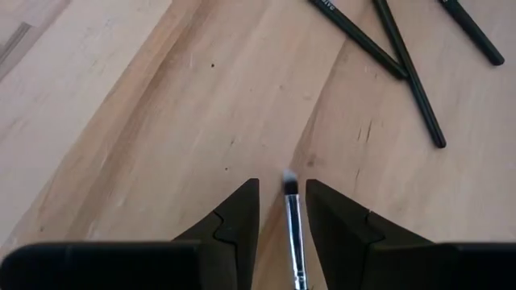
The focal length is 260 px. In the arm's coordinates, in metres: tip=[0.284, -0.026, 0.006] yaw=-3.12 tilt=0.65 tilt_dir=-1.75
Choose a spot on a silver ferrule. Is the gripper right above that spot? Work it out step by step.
Silver ferrule: pixel (293, 197)
Where the gripper would land: (277, 196)
Gap right in the image ~ 0.007 m
Gap up in the image ~ -0.001 m
Image right, in the arm's axes = (cos(yaw), sin(yaw)) = (cos(-3.12), sin(-3.12)) = (-1.000, -0.022)
Image up, in the arm's axes = (-sin(yaw), cos(yaw)) = (0.022, -1.000)
Move = gap right * image right + gap up * image up = 0.007 * (-1.000, -0.022) + (-0.001) * (0.022, -1.000) = (-0.007, 0.001) m
New position = tip + move = (0.284, -0.026) + (-0.007, 0.001) = (0.277, -0.025) m
Distance to move = sqrt((-0.007)**2 + 0.001**2) = 0.007 m
Lined up (within 0.02 m)? 0.007 < 0.02, so yes
